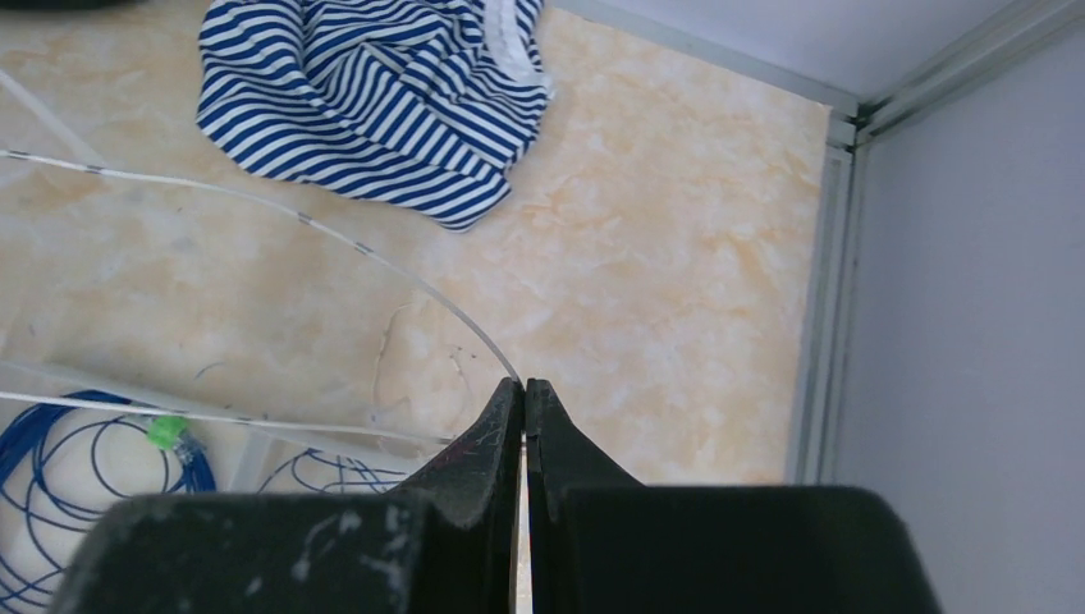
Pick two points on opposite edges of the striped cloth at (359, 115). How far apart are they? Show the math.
Physical size ≈ 22.2 cm
Endpoints: (197, 115), (540, 115)
Size in the image = 540 − 197 = 343 px
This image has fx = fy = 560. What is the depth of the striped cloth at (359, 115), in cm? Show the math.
Depth = focal length × physical size / size in the image = 560 × 22.2 / 343 = 36.2 cm
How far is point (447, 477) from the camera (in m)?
0.080
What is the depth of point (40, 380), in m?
0.332
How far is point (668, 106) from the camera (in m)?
0.456
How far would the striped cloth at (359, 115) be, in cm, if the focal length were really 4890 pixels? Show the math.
Depth = focal length × physical size / size in the image = 4890 × 22.2 / 343 = 316.5 cm
